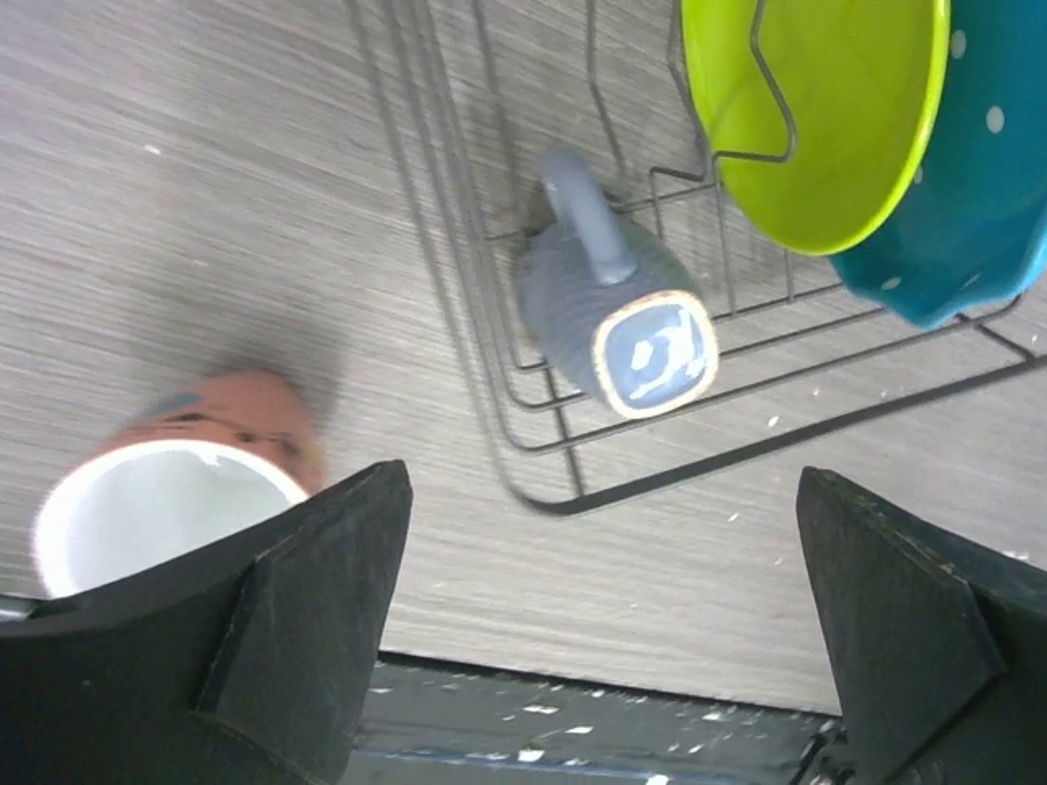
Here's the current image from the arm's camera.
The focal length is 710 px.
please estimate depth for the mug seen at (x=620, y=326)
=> About 23.0 cm.
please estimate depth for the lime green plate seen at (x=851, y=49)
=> About 22.1 cm.
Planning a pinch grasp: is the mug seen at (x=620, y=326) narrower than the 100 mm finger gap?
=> Yep.
